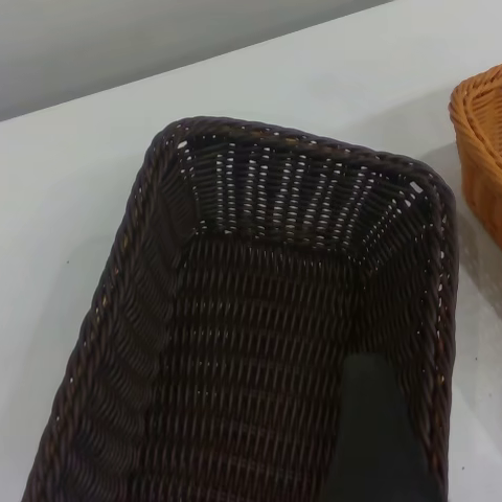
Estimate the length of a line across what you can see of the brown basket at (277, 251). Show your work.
Real size: about 21.0 cm
Edge pixels: (91, 308), (453, 321)
Size in the image = sqrt((453 - 91)^2 + (321 - 308)^2) = 362 px
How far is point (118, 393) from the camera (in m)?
0.39
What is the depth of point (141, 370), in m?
0.42
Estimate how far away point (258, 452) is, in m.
0.42
